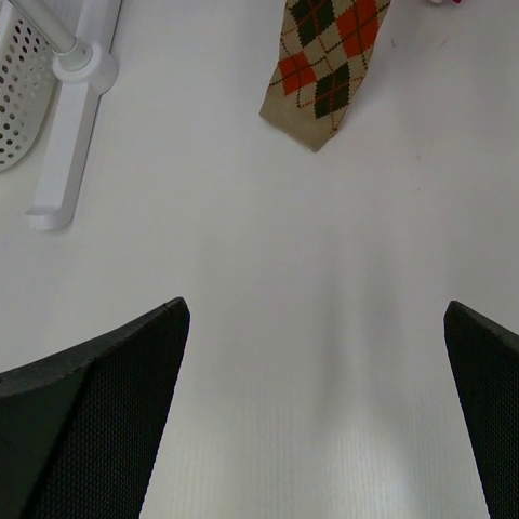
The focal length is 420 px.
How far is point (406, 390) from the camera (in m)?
0.300
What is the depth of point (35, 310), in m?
0.383
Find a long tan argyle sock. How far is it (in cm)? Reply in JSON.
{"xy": [327, 60], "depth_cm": 33.6}
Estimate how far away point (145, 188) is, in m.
0.399
